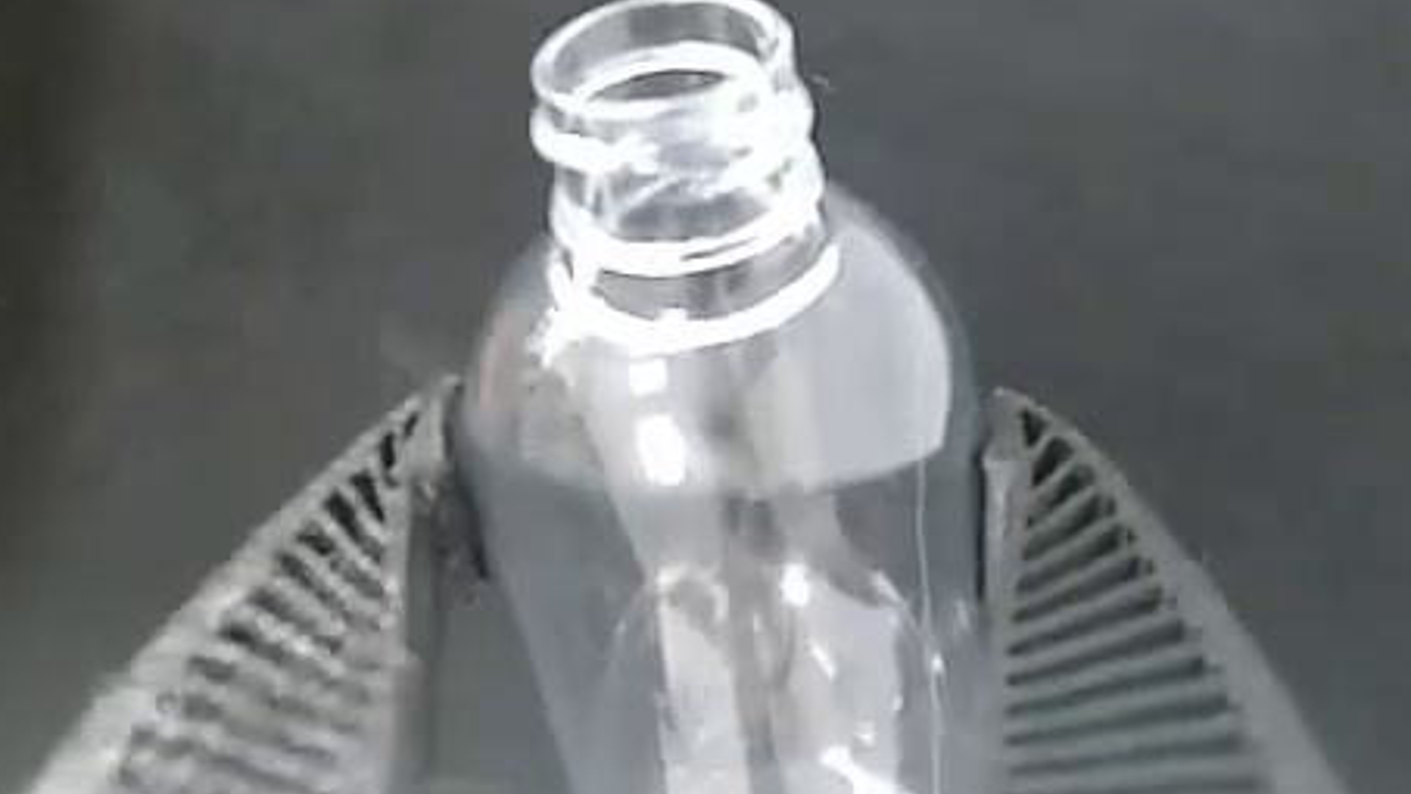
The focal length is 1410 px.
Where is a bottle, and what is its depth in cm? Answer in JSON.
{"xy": [717, 440], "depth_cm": 11.5}
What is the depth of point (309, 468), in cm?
24.1
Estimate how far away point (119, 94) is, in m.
0.262
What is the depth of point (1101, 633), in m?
0.099
